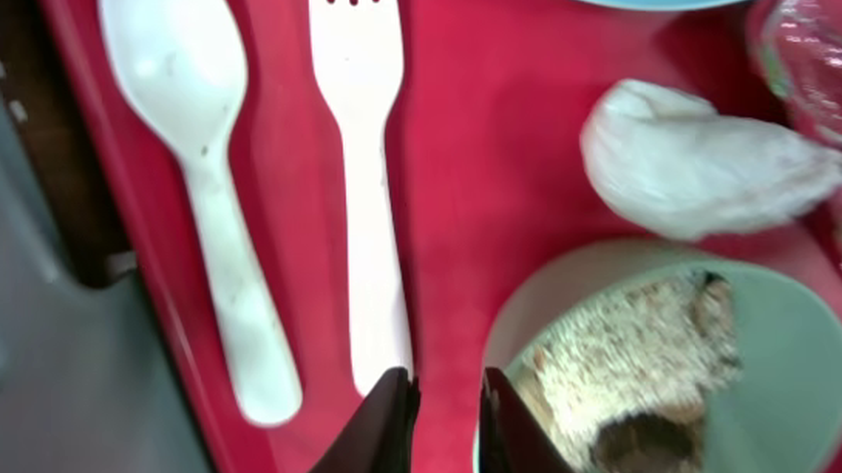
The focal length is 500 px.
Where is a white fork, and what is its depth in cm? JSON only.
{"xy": [365, 138], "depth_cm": 15.2}
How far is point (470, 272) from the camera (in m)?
0.175
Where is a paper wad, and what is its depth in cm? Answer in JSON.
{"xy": [696, 161], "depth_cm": 13.2}
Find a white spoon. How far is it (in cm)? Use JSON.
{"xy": [201, 169], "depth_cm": 14.1}
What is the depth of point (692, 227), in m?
0.141
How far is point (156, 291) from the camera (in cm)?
15.2
